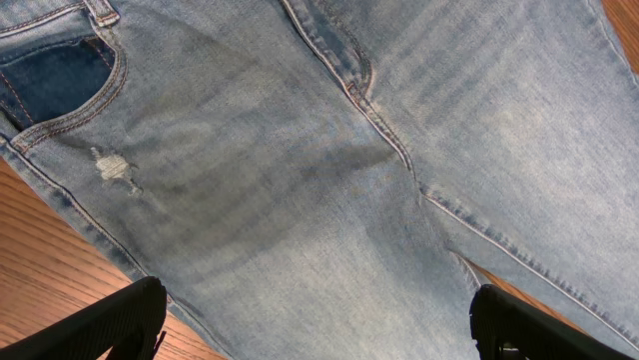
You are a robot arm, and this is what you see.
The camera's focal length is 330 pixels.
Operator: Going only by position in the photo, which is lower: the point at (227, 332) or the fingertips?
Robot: The point at (227, 332) is lower in the photo.
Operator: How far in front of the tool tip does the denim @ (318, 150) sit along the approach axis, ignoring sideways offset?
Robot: Close to 166 millimetres.
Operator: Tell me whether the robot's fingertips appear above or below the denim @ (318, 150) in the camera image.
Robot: In the camera image, the robot's fingertips are below the denim @ (318, 150).
